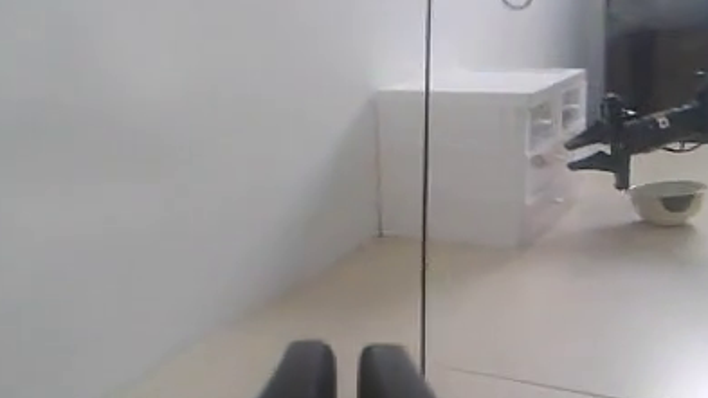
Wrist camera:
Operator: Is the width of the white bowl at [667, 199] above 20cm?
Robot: No.
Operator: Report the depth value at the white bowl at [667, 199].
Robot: 1.396m.
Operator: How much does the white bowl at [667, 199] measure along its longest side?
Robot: 0.108m.
